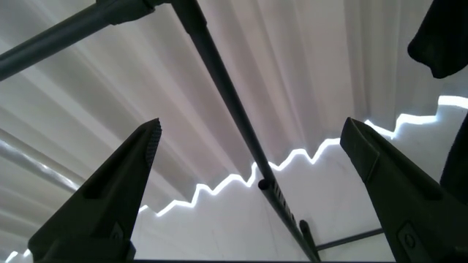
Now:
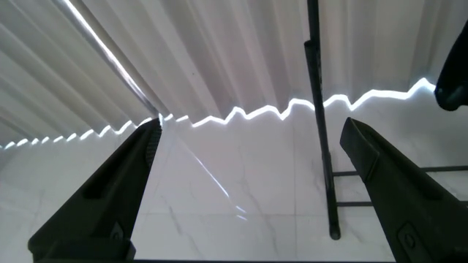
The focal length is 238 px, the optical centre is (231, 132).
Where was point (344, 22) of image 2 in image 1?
[283, 91]
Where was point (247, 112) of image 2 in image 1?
[212, 187]
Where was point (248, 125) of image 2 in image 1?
[215, 201]
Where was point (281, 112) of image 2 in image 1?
[246, 179]
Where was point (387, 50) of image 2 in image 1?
[330, 104]
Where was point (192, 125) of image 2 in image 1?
[157, 214]
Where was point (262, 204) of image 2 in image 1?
out of view
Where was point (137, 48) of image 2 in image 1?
[73, 156]
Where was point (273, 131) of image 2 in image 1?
[243, 202]
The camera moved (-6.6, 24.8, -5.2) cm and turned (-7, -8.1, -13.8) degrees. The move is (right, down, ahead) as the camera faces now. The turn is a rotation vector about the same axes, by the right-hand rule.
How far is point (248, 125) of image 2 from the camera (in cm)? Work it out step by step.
Same point in image 1: (215, 201)
Lens distortion: small
With the camera's turn undone = (215, 201) rotated by (7, 8.1, 13.8) degrees = (236, 169)
Disparity in y = 169 − 125 = 44 px
Pixels from centre = 169 − 132 = 37 px
Depth = (focal length × move down − pixels from centre × move ahead) ÷ disparity = (238 × 24.8 − 37 × (-5.2)) ÷ 44 = (5902.4 − (-192.4)) ÷ 44 = 6094.8 ÷ 44 = 138.5 cm
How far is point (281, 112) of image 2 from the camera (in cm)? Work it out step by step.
Same point in image 1: (246, 179)
Lens distortion: small
With the camera's turn undone = (246, 179) rotated by (7, 8.1, 13.8) degrees = (271, 156)
Disparity in y = 156 − 112 = 44 px
Pixels from centre = 156 − 132 = 24 px
Depth = (focal length × move down − pixels from centre × move ahead) ÷ disparity = (238 × 24.8 − 24 × (-5.2)) ÷ 44 = (5902.4 − (-124.8)) ÷ 44 = 6027.2 ÷ 44 = 137.0 cm
